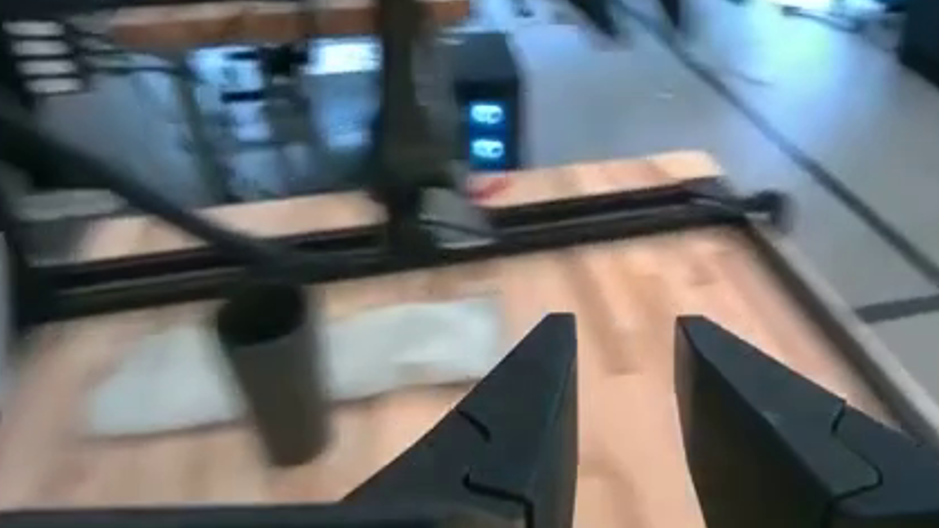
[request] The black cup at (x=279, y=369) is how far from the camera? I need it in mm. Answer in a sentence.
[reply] Along the camera's viewing axis, the black cup at (x=279, y=369) is 500 millimetres out.
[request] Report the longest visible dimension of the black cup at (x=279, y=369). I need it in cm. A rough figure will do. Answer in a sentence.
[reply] From one end to the other, the black cup at (x=279, y=369) is roughly 14 centimetres.
